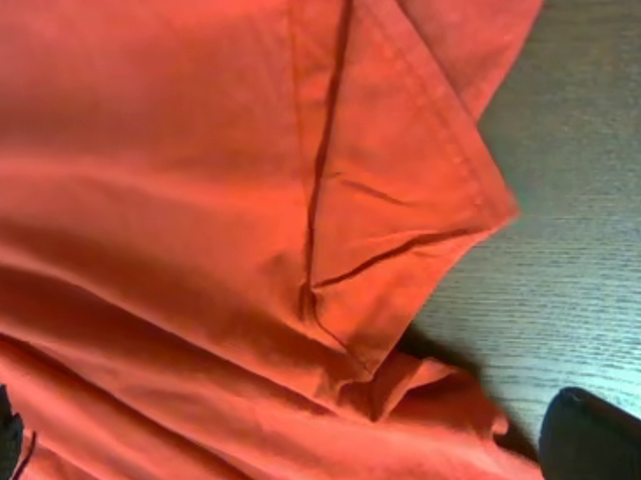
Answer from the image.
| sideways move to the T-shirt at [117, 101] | Left by 8 cm |
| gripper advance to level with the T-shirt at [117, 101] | 20 cm |
